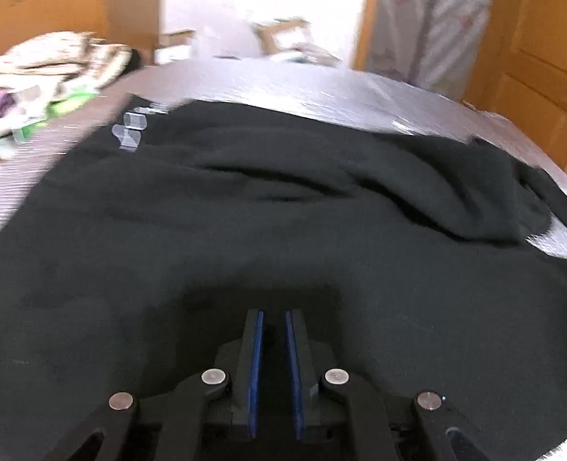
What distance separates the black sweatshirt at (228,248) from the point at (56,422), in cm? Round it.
13 centimeters
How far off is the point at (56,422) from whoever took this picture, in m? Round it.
0.08 meters
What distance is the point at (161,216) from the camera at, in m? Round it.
0.17 meters
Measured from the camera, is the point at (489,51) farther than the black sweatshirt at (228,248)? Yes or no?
Yes
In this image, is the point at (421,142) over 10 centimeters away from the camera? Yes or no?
Yes
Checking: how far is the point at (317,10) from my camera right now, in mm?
1099 millimeters
